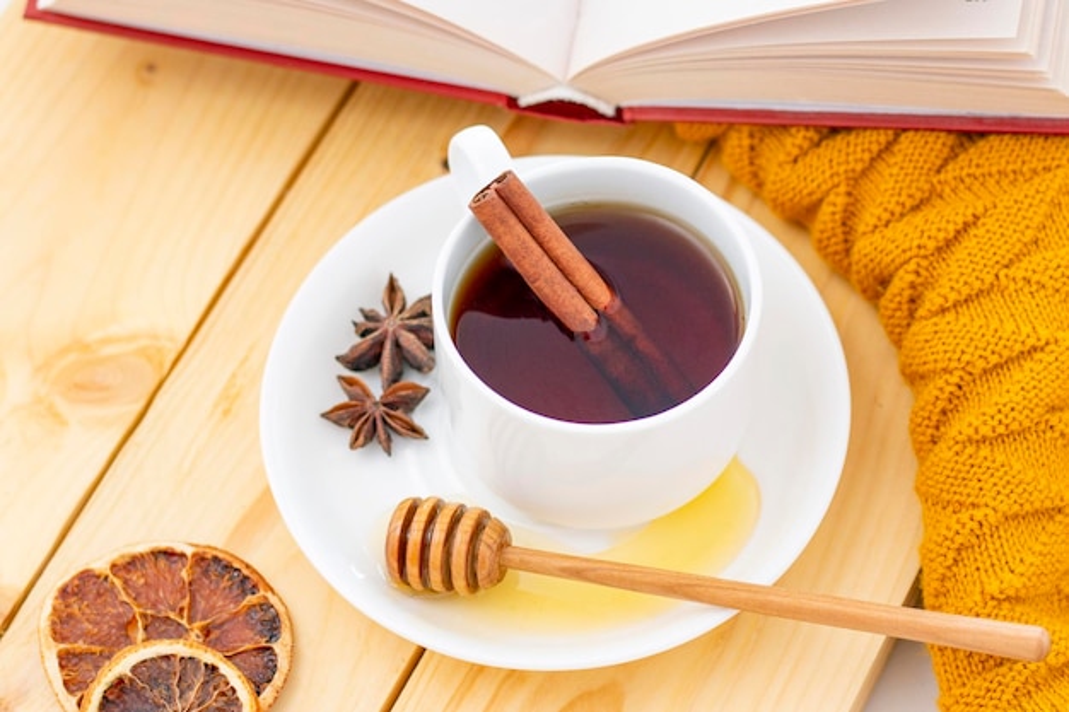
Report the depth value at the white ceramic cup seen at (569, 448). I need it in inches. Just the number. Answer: 20.2
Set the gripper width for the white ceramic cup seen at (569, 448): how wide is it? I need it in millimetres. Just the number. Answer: 86
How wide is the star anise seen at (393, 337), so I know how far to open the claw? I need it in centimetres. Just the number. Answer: 2.4
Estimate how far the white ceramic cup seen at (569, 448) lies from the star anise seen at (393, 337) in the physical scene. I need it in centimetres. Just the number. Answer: 7.7
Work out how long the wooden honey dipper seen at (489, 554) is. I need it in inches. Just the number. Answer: 6.1
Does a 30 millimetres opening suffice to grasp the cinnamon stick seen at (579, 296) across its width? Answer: yep
